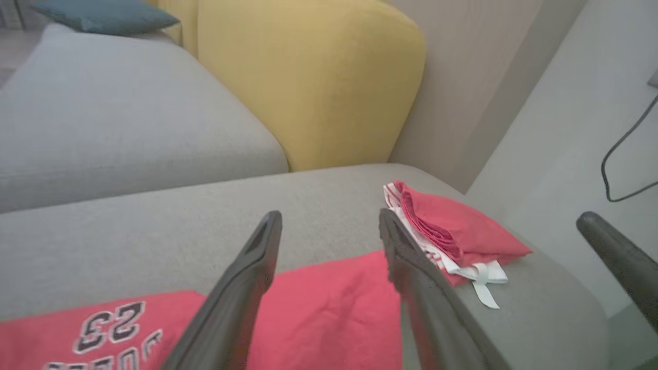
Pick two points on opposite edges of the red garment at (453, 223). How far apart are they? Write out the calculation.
True span ≈ 19.7 cm
Edges: (401, 181), (503, 264)
Apparent span = √((503 − 401)² + (264 − 181)²) = 132 px
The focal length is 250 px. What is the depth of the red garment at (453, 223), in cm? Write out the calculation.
Distance from the camera = focal length × true span ÷ apparent span = 250 × 19.7 ÷ 132 = 37.3 cm
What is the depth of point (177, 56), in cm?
99.7
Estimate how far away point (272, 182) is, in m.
0.42
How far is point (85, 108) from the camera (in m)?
0.47
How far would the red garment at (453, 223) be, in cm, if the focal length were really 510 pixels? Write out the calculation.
Distance from the camera = focal length × true span ÷ apparent span = 510 × 19.7 ÷ 132 = 76.1 cm
